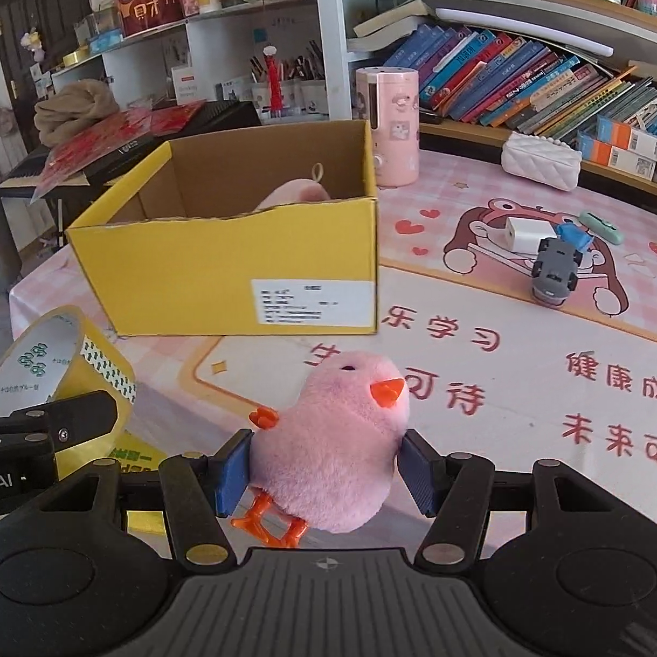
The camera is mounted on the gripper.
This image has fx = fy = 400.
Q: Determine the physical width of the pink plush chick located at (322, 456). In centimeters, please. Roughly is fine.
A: Around 5 centimeters, I'd say.
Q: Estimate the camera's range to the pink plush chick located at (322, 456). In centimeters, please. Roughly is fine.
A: The depth is 12 centimeters.
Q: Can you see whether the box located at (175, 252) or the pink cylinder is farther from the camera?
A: I think the pink cylinder.
